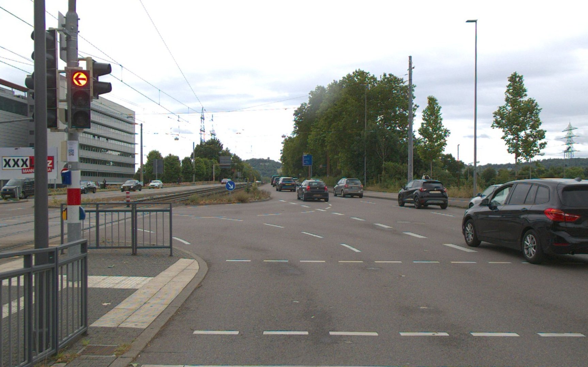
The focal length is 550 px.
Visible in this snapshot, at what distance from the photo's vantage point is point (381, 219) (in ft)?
72.3

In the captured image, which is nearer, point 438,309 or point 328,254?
point 438,309

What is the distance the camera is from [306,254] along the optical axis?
11706 mm

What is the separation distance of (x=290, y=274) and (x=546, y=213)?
5101 millimetres

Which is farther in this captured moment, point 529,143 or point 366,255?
point 529,143

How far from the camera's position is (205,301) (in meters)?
7.31

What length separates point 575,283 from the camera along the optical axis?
337 inches

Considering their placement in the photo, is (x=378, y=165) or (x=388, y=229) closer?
(x=388, y=229)

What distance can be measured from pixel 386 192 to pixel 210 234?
1528 inches

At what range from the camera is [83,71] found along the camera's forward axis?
768 centimetres

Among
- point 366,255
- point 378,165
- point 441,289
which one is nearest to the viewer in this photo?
point 441,289

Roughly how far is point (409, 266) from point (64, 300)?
21.9 feet

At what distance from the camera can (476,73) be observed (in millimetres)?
39579

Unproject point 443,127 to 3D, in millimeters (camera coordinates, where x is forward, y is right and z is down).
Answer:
(48078, 13017, -4642)

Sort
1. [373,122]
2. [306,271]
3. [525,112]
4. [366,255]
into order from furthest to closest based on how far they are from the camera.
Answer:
[373,122]
[525,112]
[366,255]
[306,271]

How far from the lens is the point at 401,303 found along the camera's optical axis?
7.15m

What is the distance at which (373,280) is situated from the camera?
8671 mm

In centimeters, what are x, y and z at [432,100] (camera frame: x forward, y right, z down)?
(4819, 1212, -696)

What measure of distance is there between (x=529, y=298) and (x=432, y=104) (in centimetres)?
4253

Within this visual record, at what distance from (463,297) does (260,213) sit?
56.4 ft

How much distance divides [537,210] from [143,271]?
744 cm

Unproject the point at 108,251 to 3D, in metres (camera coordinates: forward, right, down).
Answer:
(11.06, -3.73, 1.30)

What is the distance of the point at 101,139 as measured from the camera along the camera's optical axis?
27.0 feet
